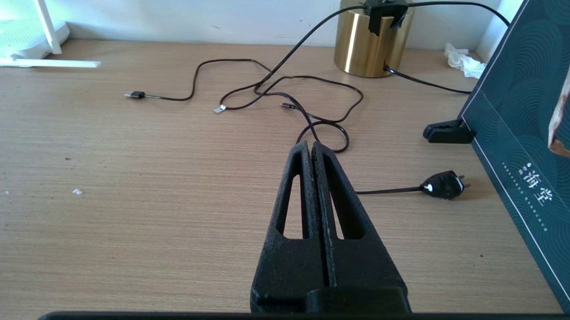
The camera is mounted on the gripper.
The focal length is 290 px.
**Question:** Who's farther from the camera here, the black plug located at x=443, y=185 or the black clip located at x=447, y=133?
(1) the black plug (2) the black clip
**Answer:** (2) the black clip

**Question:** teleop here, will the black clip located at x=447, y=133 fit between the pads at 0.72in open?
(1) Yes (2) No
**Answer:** (2) No

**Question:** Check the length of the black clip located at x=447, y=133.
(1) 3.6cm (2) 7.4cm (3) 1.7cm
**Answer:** (2) 7.4cm

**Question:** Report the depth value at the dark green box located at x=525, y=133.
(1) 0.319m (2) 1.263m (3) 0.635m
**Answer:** (1) 0.319m

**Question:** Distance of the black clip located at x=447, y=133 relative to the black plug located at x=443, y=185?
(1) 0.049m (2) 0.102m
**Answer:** (2) 0.102m

